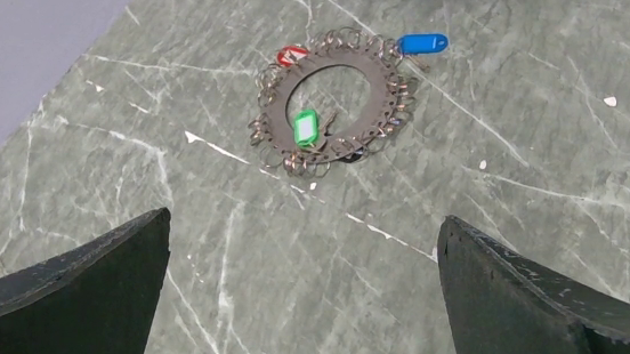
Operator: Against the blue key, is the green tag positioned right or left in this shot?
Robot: left
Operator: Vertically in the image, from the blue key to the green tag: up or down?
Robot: down
